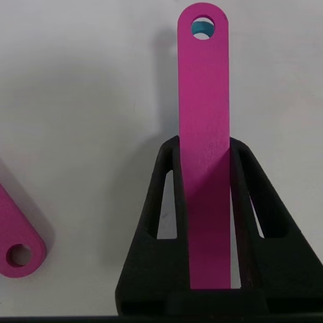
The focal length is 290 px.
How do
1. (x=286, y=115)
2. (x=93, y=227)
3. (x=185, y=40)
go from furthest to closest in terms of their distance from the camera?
1. (x=286, y=115)
2. (x=93, y=227)
3. (x=185, y=40)

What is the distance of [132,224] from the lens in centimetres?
13.1

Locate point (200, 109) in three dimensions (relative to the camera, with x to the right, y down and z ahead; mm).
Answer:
(15, -20, 110)

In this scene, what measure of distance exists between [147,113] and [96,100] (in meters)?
0.024

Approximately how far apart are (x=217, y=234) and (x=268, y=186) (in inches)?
1.29

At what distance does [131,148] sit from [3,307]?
8.3 cm

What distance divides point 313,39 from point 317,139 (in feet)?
0.197

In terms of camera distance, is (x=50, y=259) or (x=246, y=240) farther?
(x=50, y=259)

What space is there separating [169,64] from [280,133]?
68mm

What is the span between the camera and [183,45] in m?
0.107

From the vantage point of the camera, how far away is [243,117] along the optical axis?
14.6 centimetres

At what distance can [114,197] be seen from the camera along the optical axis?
0.132 metres

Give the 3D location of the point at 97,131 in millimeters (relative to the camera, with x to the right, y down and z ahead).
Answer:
(-29, -14, 136)

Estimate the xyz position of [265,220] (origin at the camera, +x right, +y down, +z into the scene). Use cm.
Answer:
(3.4, 1.9, 9.3)

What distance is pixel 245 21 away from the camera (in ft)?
0.511

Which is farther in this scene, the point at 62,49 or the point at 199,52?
the point at 62,49

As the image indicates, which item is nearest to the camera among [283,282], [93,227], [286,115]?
[283,282]

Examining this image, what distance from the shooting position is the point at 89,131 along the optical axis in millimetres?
136

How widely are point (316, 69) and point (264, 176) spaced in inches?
3.77

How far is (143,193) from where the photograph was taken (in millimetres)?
134

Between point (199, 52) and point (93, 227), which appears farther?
point (93, 227)

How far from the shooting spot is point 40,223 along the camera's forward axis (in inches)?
4.98

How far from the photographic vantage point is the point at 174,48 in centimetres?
14.8
